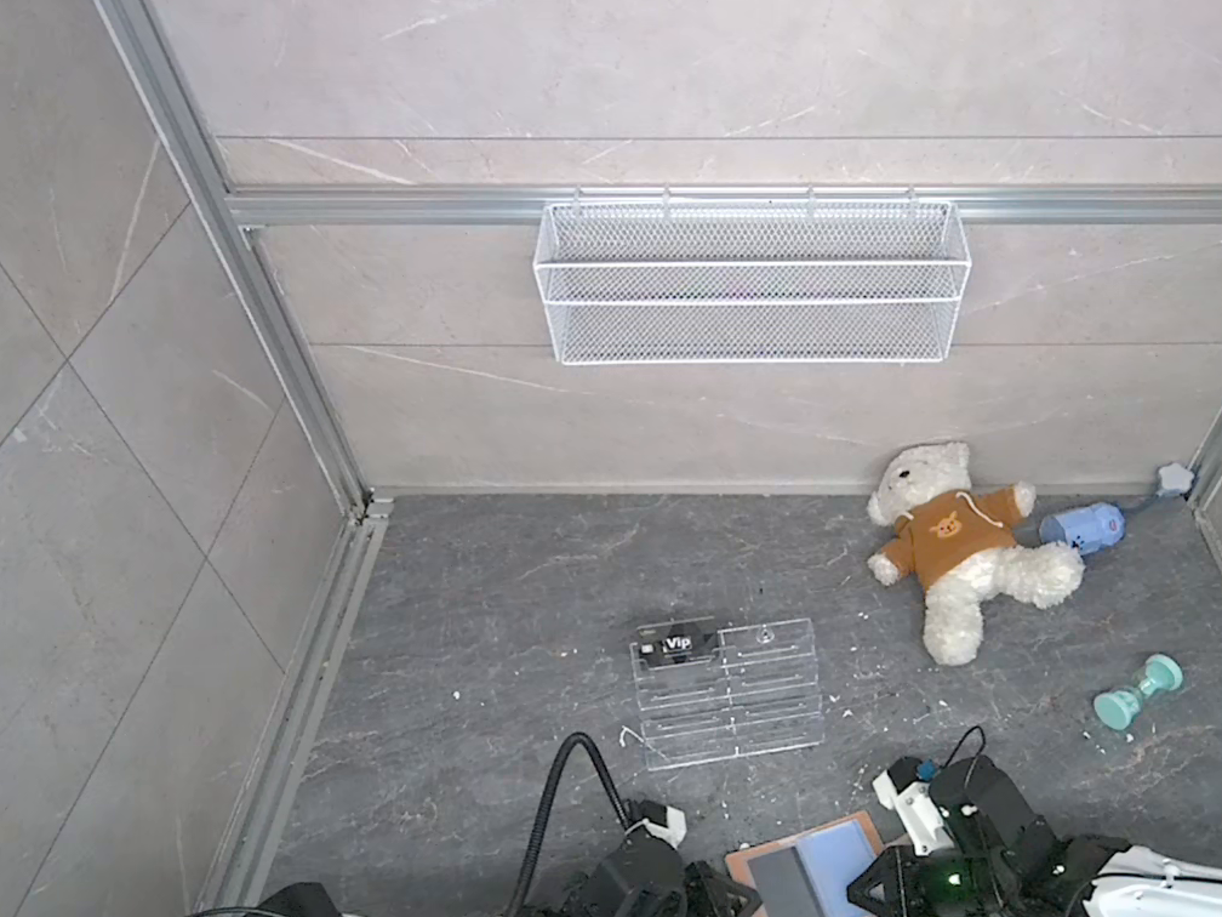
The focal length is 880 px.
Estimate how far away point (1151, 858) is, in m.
0.616
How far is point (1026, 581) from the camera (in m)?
1.002
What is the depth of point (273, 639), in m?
1.061
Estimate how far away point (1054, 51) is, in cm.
83.1
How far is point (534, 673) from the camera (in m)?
1.049
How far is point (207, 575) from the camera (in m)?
0.938
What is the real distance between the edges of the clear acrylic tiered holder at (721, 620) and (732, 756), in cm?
15.1
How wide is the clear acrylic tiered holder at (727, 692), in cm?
20.5
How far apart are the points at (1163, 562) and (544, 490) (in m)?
0.844
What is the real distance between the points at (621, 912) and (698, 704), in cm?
34.8
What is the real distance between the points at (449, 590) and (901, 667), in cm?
57.7
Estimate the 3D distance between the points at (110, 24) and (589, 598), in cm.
72.0
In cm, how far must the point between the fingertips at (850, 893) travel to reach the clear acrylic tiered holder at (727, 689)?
24.5
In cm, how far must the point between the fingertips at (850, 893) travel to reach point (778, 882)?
7.2
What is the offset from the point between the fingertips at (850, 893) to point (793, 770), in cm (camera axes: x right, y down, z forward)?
-4.8, -9.3, 11.1
